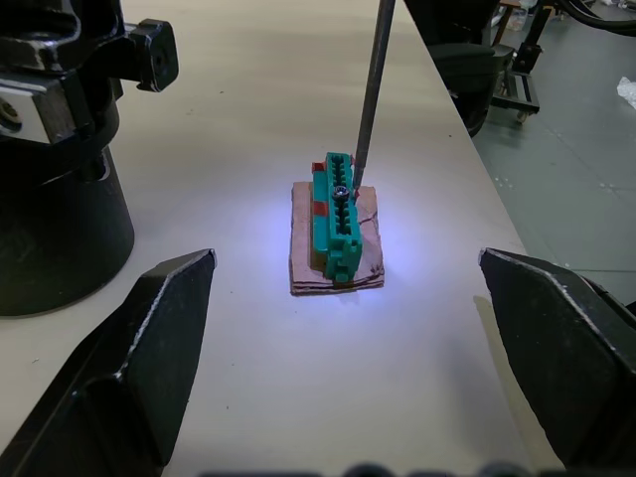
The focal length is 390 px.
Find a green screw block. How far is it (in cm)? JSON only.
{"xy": [336, 236], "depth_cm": 10.2}
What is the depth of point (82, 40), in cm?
6.5
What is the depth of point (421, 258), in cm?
12.1
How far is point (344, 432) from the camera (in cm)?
8.3
